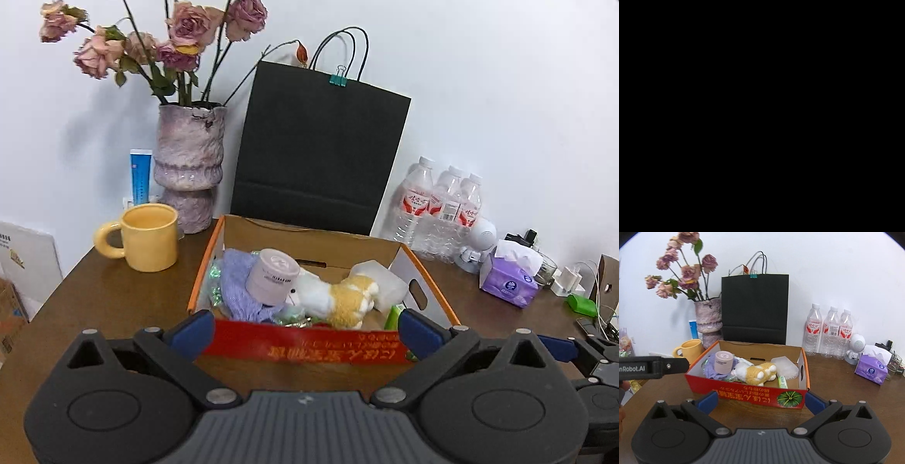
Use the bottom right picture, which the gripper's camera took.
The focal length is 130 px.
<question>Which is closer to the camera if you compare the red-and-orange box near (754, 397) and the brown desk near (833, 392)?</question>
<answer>red-and-orange box</answer>
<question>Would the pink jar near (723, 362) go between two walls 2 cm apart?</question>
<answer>No</answer>
